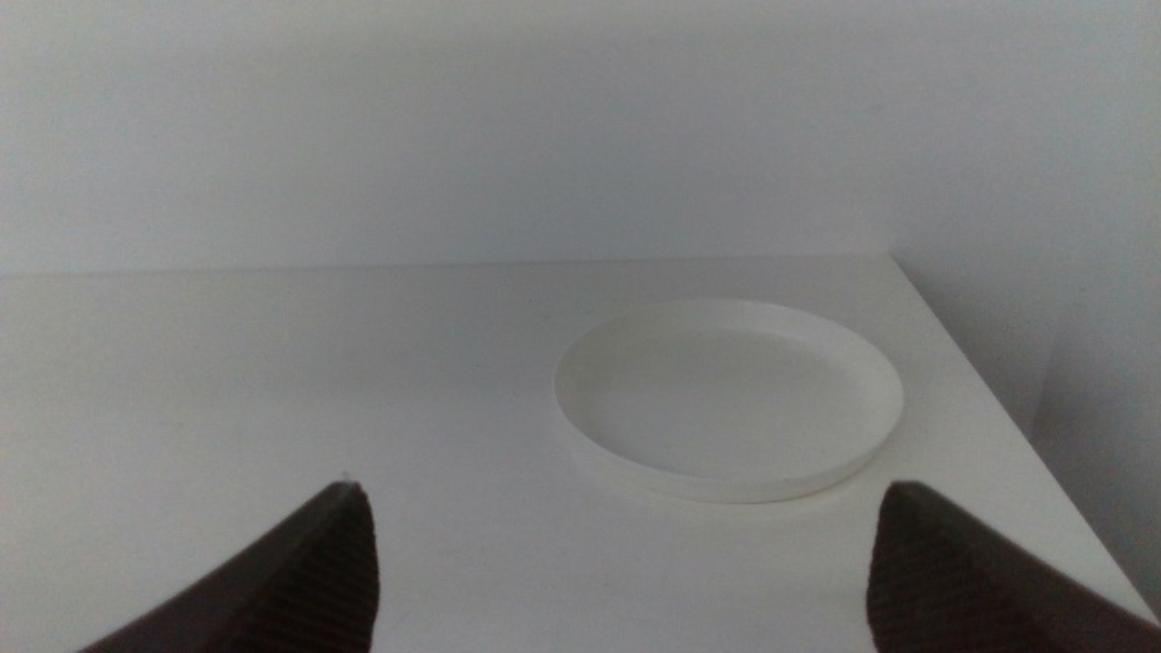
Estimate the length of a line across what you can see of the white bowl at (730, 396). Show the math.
True size ≈ 18.3 cm
Edges: (557, 401), (904, 401)
Apparent size = 904 - 557 = 347 px
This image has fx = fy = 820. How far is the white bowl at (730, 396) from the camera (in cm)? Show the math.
Depth = focal length · true size / apparent size = 820 · 18.3 / 347 = 43.2 cm
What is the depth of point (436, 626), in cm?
32.9
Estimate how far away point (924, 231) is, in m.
0.632
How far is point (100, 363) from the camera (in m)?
0.529
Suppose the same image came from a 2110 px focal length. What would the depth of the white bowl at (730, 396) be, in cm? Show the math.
Depth = focal length · true size / apparent size = 2110 · 18.3 / 347 = 111.3 cm
